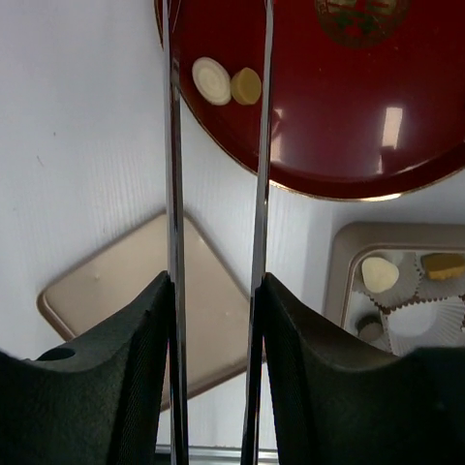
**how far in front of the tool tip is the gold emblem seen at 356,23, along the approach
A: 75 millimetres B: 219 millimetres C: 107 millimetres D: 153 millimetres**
B

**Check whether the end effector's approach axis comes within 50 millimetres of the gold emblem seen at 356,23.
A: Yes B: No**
B

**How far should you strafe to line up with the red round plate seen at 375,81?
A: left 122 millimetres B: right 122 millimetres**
B

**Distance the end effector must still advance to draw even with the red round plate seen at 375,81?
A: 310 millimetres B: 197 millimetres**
B

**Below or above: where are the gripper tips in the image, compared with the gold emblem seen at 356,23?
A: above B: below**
B

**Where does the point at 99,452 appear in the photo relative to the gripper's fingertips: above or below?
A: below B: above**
A

